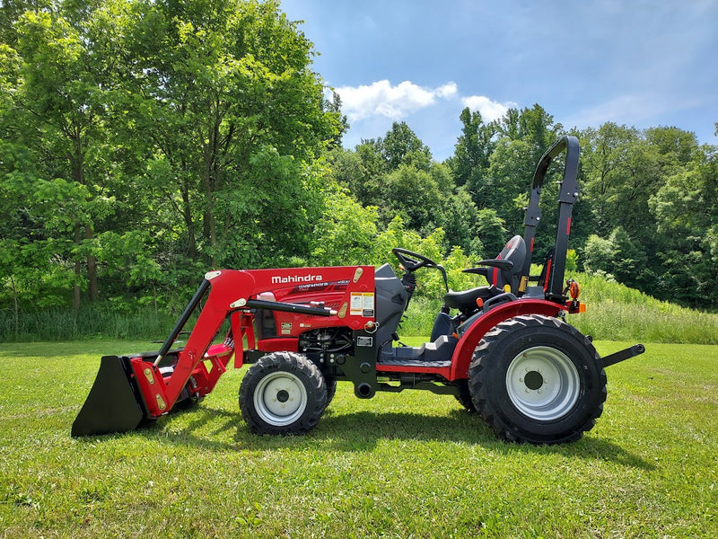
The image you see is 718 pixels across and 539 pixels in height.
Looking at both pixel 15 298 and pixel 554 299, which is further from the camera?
pixel 15 298

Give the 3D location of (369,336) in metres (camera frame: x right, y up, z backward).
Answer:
(0.10, -0.64, -4.11)

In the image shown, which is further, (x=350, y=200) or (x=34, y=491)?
(x=350, y=200)

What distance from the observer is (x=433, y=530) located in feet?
7.39

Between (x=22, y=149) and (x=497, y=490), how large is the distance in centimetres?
1559

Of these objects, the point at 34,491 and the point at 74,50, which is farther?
the point at 74,50

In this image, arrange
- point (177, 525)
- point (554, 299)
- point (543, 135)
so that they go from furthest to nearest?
1. point (543, 135)
2. point (554, 299)
3. point (177, 525)

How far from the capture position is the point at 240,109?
13.7 m

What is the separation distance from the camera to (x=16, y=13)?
16.3 meters

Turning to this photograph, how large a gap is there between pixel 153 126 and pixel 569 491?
549 inches

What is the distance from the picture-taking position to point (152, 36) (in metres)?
13.1

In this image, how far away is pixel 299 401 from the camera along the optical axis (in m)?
3.88

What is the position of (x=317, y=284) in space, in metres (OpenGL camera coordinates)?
(-0.42, -0.15, -4.30)

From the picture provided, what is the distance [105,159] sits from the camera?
14.2 meters

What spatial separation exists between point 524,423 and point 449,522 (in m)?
1.50

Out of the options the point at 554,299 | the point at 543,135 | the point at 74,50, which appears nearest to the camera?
the point at 554,299

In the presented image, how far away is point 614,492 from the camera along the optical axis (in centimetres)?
264

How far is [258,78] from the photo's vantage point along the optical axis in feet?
42.5

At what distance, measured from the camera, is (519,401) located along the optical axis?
3.71m

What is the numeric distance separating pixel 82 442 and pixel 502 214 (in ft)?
129

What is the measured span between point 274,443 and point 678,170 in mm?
42228

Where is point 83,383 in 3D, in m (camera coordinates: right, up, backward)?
(-4.04, -1.67, -6.27)

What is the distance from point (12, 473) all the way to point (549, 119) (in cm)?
5032
